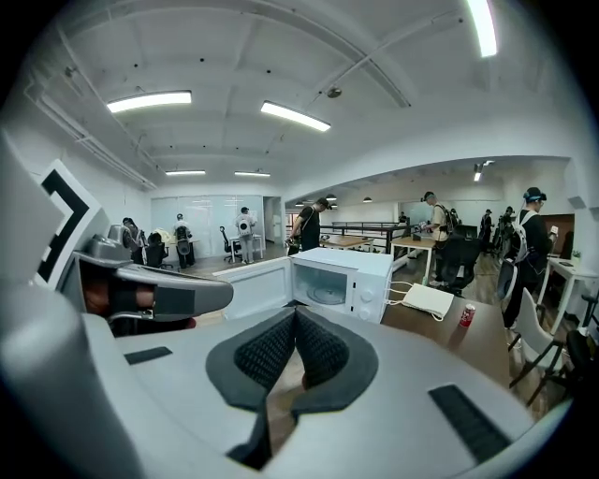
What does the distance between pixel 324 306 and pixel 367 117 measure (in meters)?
3.750

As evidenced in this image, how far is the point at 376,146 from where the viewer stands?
7.969 feet

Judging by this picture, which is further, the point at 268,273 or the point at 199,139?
the point at 199,139

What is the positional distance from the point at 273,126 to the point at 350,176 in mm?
2257

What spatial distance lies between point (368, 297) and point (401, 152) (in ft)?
9.751

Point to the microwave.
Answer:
(342,273)

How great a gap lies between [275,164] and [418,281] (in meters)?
5.685

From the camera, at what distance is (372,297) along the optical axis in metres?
0.396

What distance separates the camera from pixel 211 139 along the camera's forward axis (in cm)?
304.8

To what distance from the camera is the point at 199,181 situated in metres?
4.323

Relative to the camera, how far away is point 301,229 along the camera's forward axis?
2.325 m

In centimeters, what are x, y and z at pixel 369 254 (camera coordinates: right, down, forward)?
(35.1, 8.1, 65.1)

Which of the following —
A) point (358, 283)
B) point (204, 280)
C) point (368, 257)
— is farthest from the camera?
point (368, 257)

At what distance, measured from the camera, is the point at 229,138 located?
10.428 ft

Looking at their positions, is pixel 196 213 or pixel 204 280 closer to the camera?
pixel 204 280

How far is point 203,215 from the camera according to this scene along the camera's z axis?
4435mm

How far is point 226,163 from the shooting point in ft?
14.581

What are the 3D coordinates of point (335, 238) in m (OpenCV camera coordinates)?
(0.860, 0.010, 3.168)
